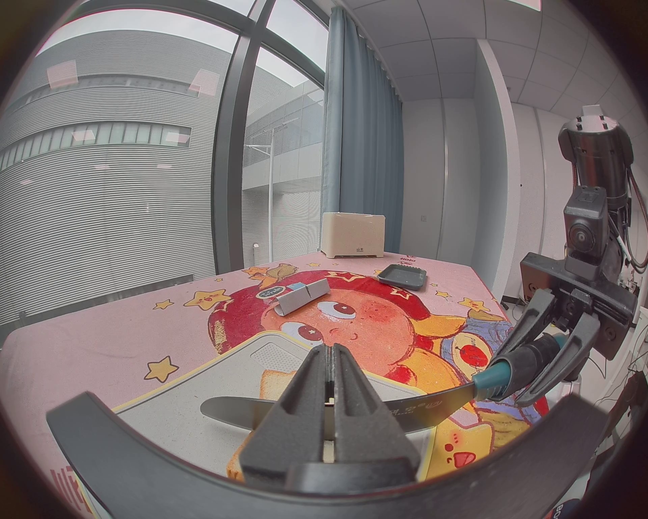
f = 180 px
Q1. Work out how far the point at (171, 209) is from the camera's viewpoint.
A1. about 0.571 metres

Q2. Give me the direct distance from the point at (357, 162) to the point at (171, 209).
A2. about 1.038 metres

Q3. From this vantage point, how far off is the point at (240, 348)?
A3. about 0.169 metres

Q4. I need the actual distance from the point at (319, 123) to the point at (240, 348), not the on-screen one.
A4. about 1.437 metres

